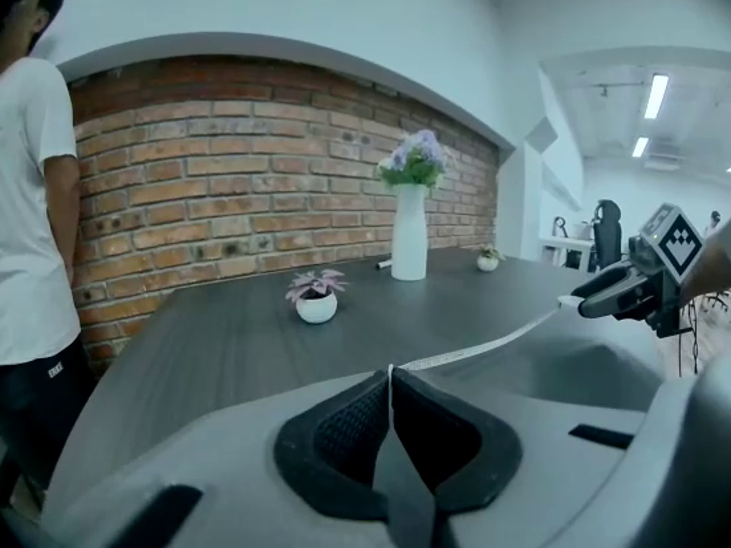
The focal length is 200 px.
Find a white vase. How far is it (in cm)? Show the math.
Location: (410, 222)
Edges: (393, 232), (426, 232)
Size in the image = 426 − 393 = 33 px
Actual size ≈ 8.3 cm
Distance from the camera = focal length × actual size / size in the image = 200 × 8.3 / 33 = 50.3 cm
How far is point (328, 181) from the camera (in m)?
0.61
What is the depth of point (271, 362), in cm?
20.4
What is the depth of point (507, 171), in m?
1.13
